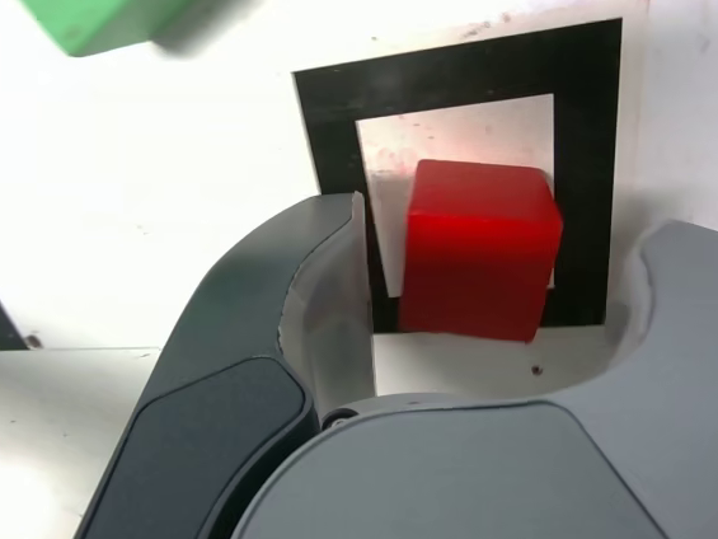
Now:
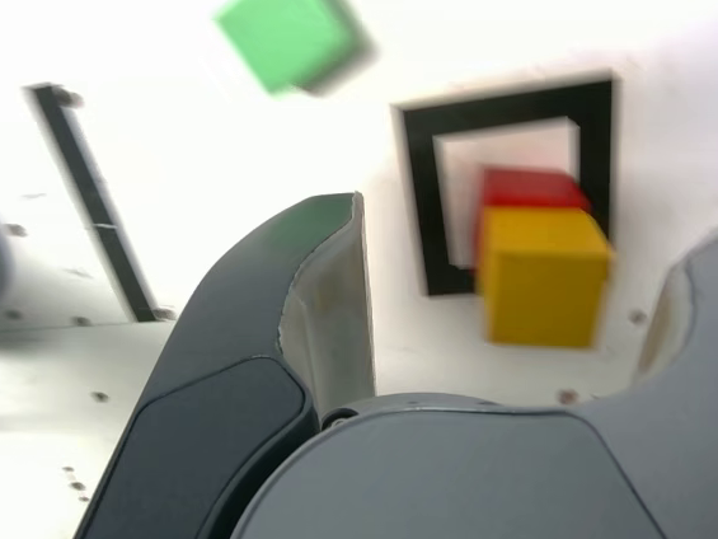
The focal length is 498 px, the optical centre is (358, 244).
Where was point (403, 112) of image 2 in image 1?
[296, 75]
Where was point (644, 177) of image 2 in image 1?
[657, 176]
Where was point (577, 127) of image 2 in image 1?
[555, 99]
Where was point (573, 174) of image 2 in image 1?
[550, 174]
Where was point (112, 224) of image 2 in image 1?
out of view
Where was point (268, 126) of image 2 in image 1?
[118, 99]
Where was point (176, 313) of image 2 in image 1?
[45, 340]
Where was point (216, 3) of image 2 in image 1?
out of view
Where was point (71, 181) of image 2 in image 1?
out of view
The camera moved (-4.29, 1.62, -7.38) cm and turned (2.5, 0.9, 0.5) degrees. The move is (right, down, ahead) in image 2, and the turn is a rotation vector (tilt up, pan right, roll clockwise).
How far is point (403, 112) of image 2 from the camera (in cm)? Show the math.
Match in image 1: (296, 75)
Lens distortion: small
Corrected for the turn = (296, 75) rotated by (-2.5, -0.9, -0.5) degrees = (288, 99)
Parallax in x = 288 - 403 = -115 px
Pixels from centre = 288 - 358 = -70 px
Depth = (focal length * move right - pixels from centre * move ahead) / parallax = (498 * (-4.29) - (-70) * (-7.38)) / (-115) = (-2136.42 - 516.6) / (-115) = -2653.02 / (-115) = 23.1 cm
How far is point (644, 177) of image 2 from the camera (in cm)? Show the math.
Match in image 1: (657, 176)
Lens distortion: small
Corrected for the turn = (657, 176) rotated by (-2.5, -0.9, -0.5) degrees = (644, 196)
Parallax in y = 196 - 177 = 19 px
Pixels from centre = 196 - 244 = -48 px
Depth = (focal length * move down - pixels from centre * move ahead) / parallax = (498 * 1.62 - (-48) * (-7.38)) / 19 = (806.76 - 354.24) / 19 = 452.52 / 19 = 23.8 cm
